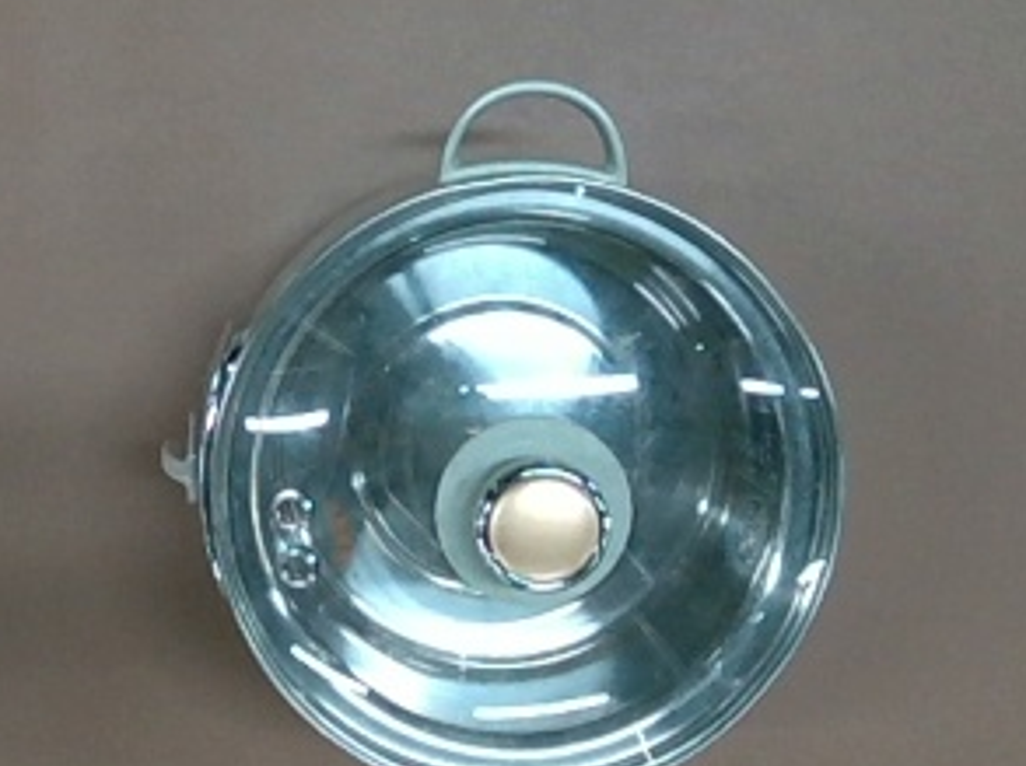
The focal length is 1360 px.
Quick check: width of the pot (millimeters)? 243 mm
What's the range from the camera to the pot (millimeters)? 473 mm
